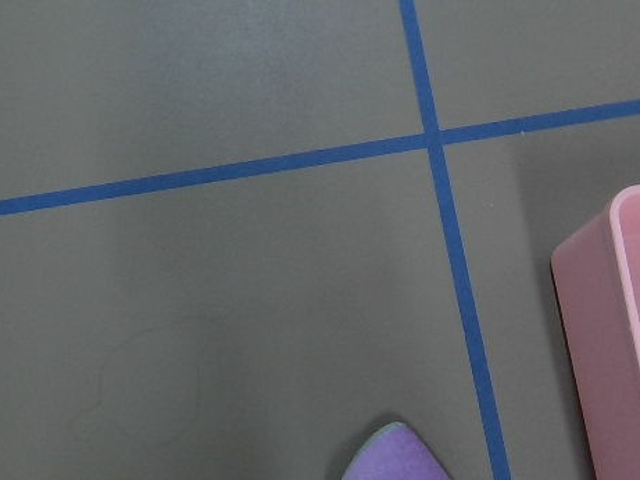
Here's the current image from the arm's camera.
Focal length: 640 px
Q1. what is distance of the point at column 549, row 325 to the camera
A1. Roughly 0.395m

Q2. If you stretched a string from the point at column 39, row 400 straight to the point at column 356, row 53, how long would it be?
A2. Roughly 0.297m

Q3. Estimate the camera's range to the point at column 314, row 330.
A3. Roughly 0.391m

Q4. I need the actual distance from the point at column 549, row 325 to the point at column 324, row 260, not the on-screen one.
A4. Roughly 0.141m

Q5. depth of the point at column 324, row 260
A5. Roughly 0.400m

Q6. Can you measure the point at column 314, row 330 to the point at column 564, row 310?
A6. Roughly 0.149m

